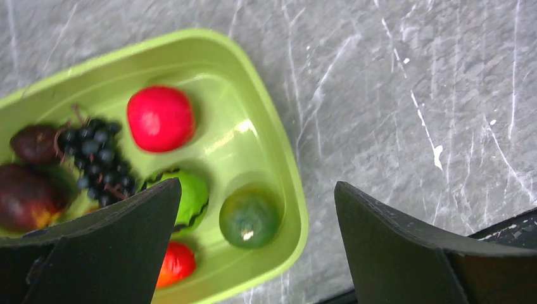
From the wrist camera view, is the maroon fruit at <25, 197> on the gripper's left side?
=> Yes
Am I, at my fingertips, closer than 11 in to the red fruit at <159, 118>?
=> Yes
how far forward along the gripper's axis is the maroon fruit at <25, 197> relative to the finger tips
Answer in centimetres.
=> Roughly 6.8 cm.
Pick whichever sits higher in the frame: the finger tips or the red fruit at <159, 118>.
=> The red fruit at <159, 118>.
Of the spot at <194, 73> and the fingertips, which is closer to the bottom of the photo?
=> The fingertips.
